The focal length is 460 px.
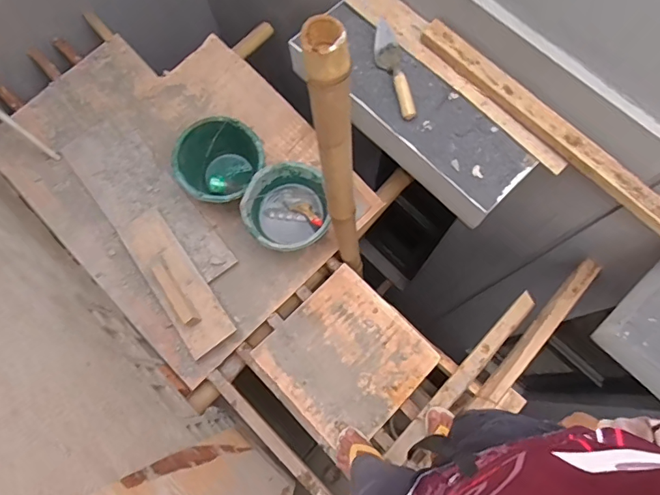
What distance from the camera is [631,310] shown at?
106.5 cm

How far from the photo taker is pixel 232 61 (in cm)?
166.0

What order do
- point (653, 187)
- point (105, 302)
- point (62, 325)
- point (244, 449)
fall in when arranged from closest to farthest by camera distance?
point (62, 325) < point (653, 187) < point (244, 449) < point (105, 302)

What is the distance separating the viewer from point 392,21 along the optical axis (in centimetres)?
123.8

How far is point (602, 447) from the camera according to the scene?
0.39 metres

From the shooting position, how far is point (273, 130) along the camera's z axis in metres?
1.60

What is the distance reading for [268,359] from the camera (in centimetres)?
139.9

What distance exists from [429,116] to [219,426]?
105.8 centimetres

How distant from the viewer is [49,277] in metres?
1.08

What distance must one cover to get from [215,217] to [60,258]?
1.571ft

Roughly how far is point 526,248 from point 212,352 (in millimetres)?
1212

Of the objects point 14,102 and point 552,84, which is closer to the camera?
point 552,84

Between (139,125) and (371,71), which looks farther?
(139,125)

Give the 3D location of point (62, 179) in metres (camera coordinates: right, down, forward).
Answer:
(-0.887, -0.225, 1.548)

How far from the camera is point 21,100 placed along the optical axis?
1.75 metres

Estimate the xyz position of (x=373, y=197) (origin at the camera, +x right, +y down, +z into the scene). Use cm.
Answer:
(14.6, -16.7, 155.8)

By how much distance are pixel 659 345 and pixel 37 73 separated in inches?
85.20

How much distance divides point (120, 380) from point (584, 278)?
1.34 m

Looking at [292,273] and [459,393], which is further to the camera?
[292,273]

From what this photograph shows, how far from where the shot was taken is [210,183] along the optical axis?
1.51 metres

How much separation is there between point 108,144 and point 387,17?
38.96 inches

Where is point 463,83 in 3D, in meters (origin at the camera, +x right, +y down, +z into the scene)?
(0.339, -0.416, 1.179)

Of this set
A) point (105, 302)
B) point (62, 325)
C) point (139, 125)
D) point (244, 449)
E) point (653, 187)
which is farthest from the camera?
point (139, 125)
